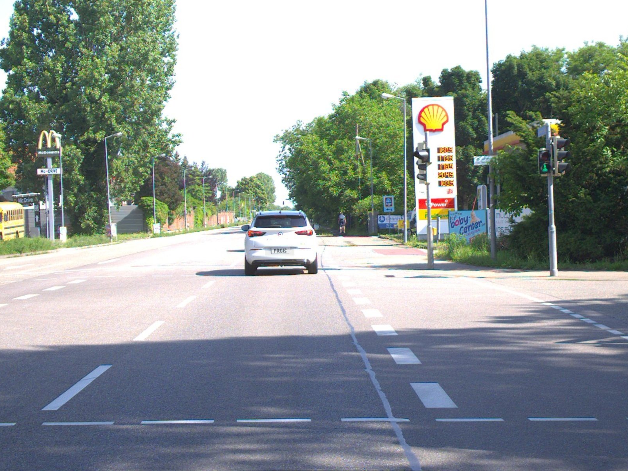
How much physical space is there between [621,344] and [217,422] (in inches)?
273

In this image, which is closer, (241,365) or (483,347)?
(241,365)

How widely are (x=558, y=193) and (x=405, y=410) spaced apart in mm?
26406

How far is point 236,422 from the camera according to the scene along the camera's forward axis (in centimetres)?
1010

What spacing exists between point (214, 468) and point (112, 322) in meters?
11.5

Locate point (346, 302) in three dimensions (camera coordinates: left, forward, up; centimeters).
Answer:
(-57, 2328, -114)

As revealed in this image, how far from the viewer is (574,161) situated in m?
30.3

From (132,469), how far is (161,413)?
90.8 inches

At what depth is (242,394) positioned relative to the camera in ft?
37.5

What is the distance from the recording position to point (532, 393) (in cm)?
1159

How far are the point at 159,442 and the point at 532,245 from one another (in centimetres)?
2935

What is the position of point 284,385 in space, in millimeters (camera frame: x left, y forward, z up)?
(264, 12120, -1343)

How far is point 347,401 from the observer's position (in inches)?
430

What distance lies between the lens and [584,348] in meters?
15.1

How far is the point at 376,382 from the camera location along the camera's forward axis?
12.2 metres

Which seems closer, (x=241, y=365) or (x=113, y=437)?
(x=113, y=437)

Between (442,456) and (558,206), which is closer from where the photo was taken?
(442,456)

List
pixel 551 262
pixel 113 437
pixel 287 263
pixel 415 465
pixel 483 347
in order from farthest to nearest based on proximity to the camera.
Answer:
pixel 551 262 → pixel 287 263 → pixel 483 347 → pixel 113 437 → pixel 415 465

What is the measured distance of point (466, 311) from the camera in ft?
65.8

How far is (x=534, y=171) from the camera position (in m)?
37.0

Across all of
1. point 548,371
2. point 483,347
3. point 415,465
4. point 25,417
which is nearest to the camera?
point 415,465

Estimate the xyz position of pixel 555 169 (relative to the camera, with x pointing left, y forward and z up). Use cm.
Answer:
(-544, 3023, 147)

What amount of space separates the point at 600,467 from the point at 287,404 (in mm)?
3207
